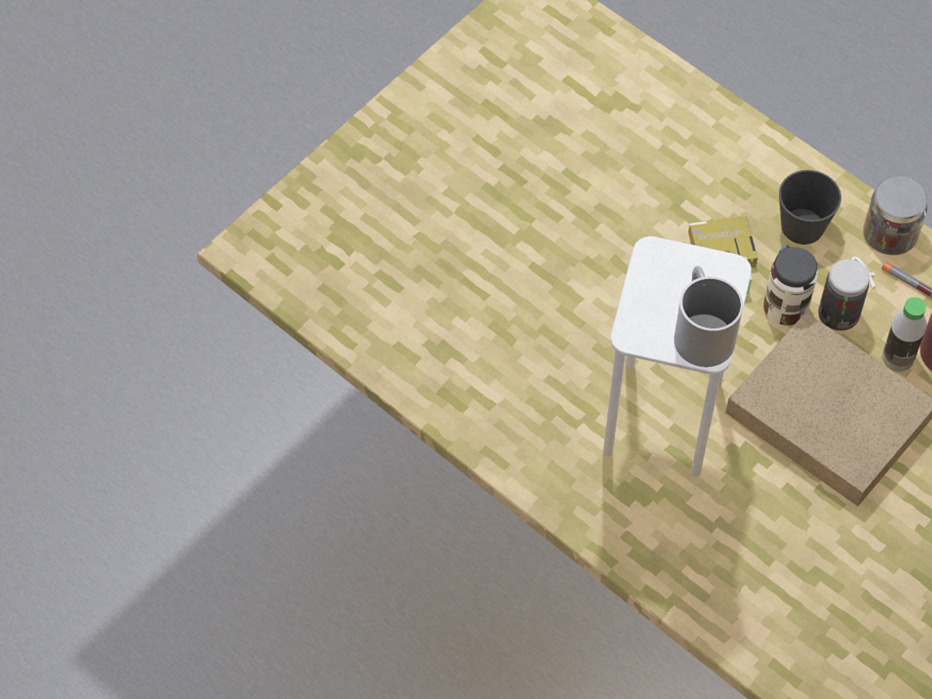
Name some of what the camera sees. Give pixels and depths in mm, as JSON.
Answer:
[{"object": "box", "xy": [725, 237], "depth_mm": 3344}, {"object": "cup", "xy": [808, 205], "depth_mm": 3389}]

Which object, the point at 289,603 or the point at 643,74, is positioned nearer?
the point at 643,74

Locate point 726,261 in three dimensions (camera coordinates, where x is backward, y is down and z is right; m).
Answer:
(-2.986, -0.116, 0.342)

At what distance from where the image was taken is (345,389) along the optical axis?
4.213m

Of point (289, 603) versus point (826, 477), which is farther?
point (289, 603)

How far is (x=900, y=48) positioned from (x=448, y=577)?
1492mm

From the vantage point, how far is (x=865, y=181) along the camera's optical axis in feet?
14.616

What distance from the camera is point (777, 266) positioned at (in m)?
3.209

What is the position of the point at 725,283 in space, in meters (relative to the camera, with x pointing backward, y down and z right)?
(-2.864, -0.083, 0.327)

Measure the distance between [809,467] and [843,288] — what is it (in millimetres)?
259

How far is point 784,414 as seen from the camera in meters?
3.174

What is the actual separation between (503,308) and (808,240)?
46.5cm

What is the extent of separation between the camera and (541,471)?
10.419 feet

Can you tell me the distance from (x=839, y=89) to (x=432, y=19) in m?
0.836

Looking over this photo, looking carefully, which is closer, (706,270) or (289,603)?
(706,270)

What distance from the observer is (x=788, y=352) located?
3224mm

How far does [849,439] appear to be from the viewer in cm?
315.4

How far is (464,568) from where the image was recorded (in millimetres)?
4031
